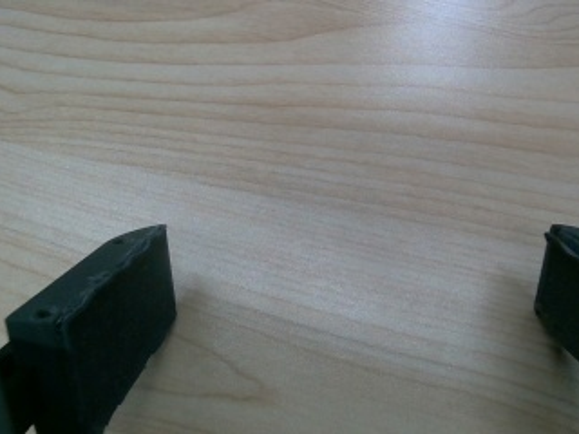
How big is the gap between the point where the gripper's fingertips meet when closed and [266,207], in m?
0.027

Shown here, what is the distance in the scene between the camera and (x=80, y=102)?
0.139 meters

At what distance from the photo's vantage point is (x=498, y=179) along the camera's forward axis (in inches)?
4.41

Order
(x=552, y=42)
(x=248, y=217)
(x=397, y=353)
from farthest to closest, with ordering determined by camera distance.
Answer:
(x=552, y=42)
(x=248, y=217)
(x=397, y=353)

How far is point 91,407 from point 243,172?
7.4cm

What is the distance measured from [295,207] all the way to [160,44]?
0.087 metres

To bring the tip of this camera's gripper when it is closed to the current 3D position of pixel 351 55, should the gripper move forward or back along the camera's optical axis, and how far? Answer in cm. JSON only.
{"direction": "forward", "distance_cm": 2.9}

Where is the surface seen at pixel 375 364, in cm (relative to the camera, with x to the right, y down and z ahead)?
(2.1, 3.5, 9.2)

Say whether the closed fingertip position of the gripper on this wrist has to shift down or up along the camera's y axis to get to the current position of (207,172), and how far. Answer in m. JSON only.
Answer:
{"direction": "up", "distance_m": 0.022}

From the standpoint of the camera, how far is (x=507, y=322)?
0.093m

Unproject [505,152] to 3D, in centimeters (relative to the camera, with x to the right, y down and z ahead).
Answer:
(6.7, -2.0, 11.6)

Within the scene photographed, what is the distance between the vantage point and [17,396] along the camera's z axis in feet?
0.185

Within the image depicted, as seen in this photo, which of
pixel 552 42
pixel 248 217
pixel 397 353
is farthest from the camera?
pixel 552 42

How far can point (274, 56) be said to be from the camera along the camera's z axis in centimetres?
14.3

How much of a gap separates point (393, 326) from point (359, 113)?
69 mm

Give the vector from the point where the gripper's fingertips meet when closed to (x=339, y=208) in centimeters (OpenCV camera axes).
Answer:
(-0.4, -1.1, 0.1)

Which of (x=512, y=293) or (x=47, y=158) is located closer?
(x=512, y=293)

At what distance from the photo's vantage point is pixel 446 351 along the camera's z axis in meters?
0.092

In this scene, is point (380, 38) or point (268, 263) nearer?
point (268, 263)

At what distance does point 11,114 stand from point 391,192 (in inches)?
5.05

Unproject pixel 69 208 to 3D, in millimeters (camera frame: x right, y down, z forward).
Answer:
(-64, -2, 120)

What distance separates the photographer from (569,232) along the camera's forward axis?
7.6 centimetres

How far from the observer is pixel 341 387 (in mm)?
91

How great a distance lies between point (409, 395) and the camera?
88mm

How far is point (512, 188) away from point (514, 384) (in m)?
0.055

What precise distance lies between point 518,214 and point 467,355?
44mm
